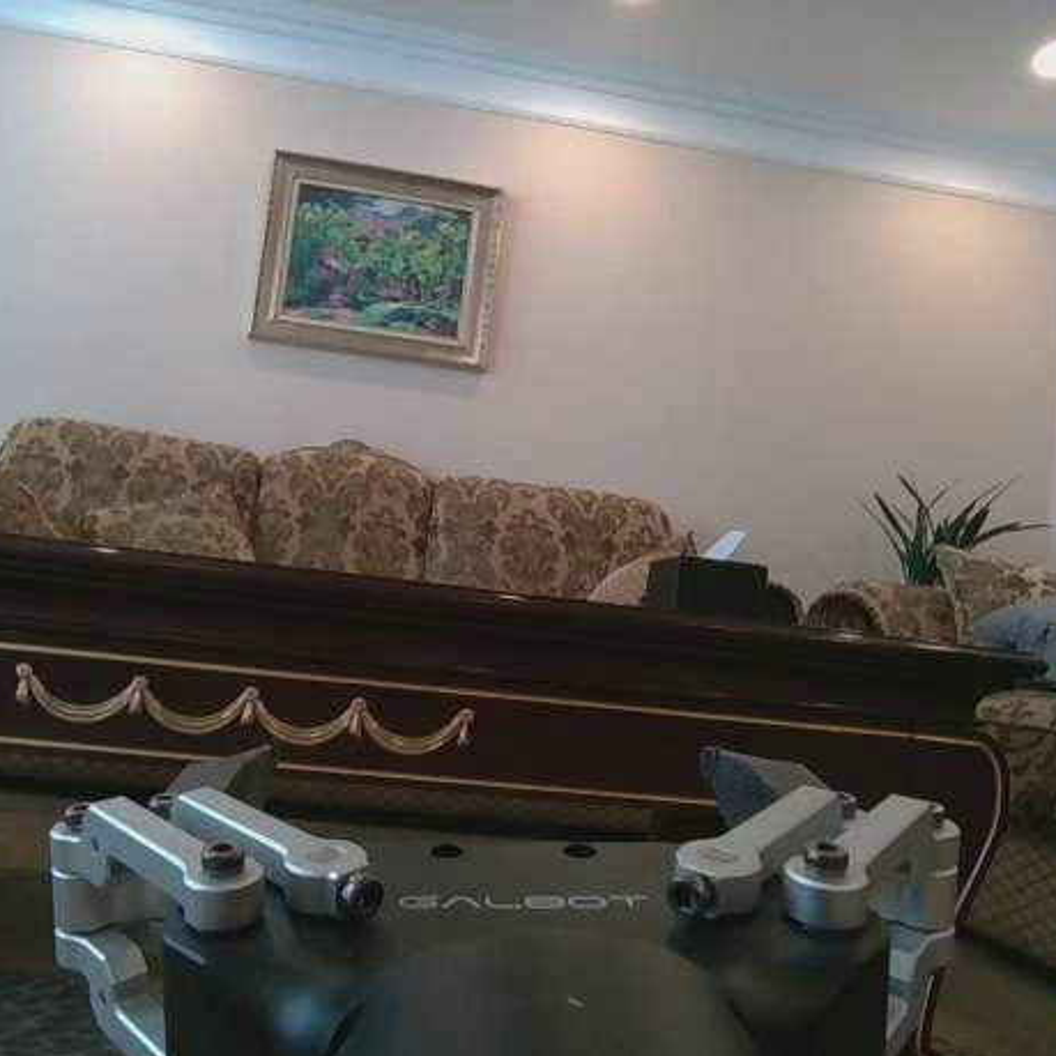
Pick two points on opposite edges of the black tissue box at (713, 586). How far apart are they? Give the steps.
True span: about 15.6 cm
Opposite edges: (649, 580), (765, 592)
Span in pixels = sqrt((765 - 649)^2 + (592 - 580)^2) = 117 px
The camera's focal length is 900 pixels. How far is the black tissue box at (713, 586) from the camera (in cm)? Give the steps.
Distance = focal length * true span / span in pixels = 900 * 15.6 / 117 = 120.0 cm
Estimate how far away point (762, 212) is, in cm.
325.7
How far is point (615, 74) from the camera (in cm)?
319.2
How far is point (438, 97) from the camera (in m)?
3.135
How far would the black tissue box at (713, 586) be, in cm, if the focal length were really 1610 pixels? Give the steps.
Distance = focal length * true span / span in pixels = 1610 * 15.6 / 117 = 214.7 cm
